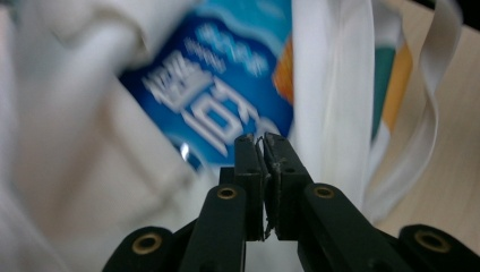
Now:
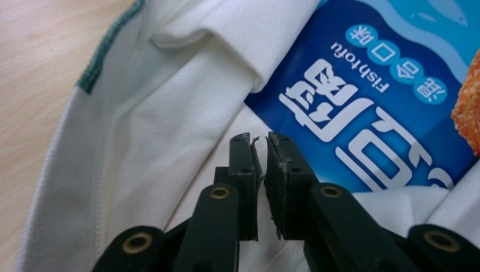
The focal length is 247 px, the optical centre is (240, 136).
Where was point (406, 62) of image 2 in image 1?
[239, 47]
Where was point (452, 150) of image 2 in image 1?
[277, 108]
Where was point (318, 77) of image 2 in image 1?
[171, 62]
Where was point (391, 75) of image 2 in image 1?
[228, 58]
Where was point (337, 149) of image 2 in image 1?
[185, 117]
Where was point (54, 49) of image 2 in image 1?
out of view
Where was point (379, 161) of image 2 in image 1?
[218, 122]
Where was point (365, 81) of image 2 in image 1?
[207, 63]
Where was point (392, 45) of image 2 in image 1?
[228, 35]
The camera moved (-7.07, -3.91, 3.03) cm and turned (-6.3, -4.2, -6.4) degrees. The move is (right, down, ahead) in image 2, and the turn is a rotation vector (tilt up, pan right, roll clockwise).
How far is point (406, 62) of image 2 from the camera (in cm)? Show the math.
Match in image 1: (239, 47)
Lens distortion: small
With the camera's turn undone = (239, 47) rotated by (6.3, 4.2, 6.4) degrees = (270, 16)
Disparity in x = 270 - 406 = -136 px
Pixels from centre = 270 - 240 = 30 px
Depth = (focal length * move right - pixels from centre * move ahead) / disparity = (247 * (-7.07) - 30 * 3.03) / (-136) = (-1746.29 - 90.9) / (-136) = -1837.19 / (-136) = 13.5 cm
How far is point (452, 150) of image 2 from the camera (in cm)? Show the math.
Match in image 1: (277, 108)
Lens distortion: small
With the camera's turn undone = (277, 108) rotated by (6.3, 4.2, 6.4) degrees = (301, 85)
Disparity in x = 301 - 452 = -151 px
Pixels from centre = 301 - 240 = 61 px
Depth = (focal length * move right - pixels from centre * move ahead) / disparity = (247 * (-7.07) - 61 * 3.03) / (-151) = (-1746.29 - 184.83) / (-151) = -1931.12 / (-151) = 12.8 cm
